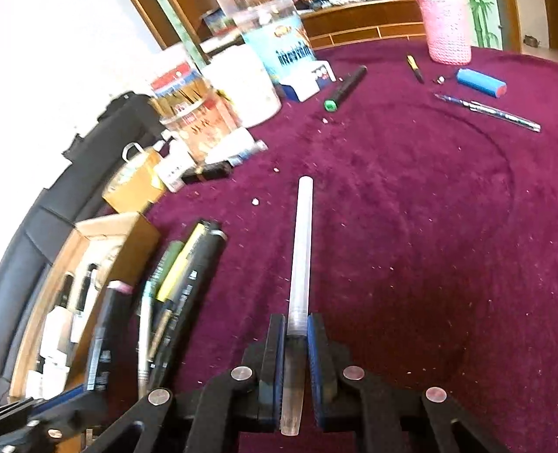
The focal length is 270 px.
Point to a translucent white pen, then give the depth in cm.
[303, 246], 14.0 centimetres

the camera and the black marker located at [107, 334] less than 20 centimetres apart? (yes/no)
yes

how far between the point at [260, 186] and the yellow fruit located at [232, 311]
not in the image

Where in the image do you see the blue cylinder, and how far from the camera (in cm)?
[480, 82], 23.3 centimetres

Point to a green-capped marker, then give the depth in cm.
[343, 90], 32.4 centimetres

